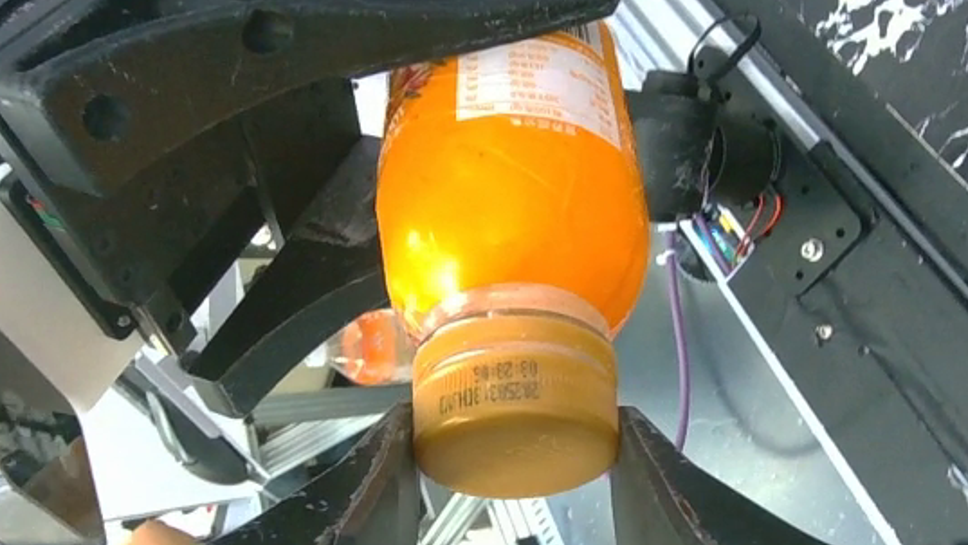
the orange bottle at (x=511, y=199) camera distance = 13 cm
the orange bottle at (x=511, y=199) estimated length = 9 cm
the orange bottle at (x=511, y=199) est. width = 6 cm
